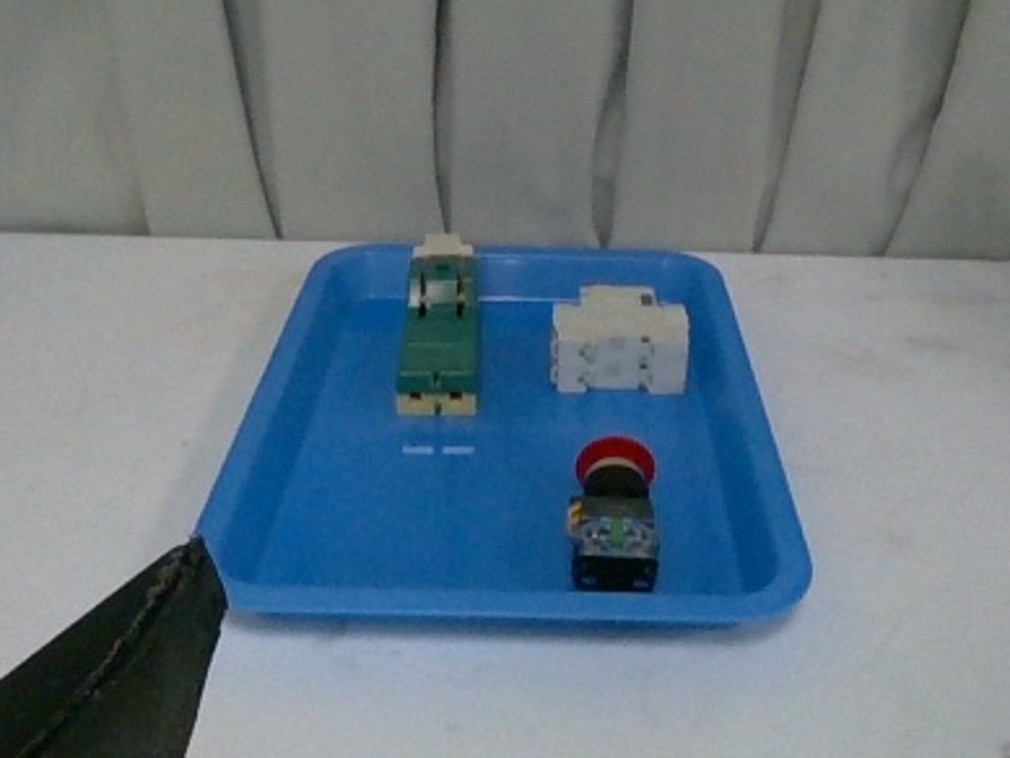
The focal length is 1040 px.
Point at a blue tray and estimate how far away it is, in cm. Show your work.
Location: (349, 510)
Opposite edges: (239, 428), (771, 441)
Apparent size = sqrt((771 - 239)^2 + (441 - 428)^2) = 532 px
True size: about 26.1 cm
Distance from the camera = focal length * true size / apparent size = 1040 * 26.1 / 532 = 51.0 cm
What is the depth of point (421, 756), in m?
0.386
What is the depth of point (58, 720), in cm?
7.3
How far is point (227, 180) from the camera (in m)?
0.719
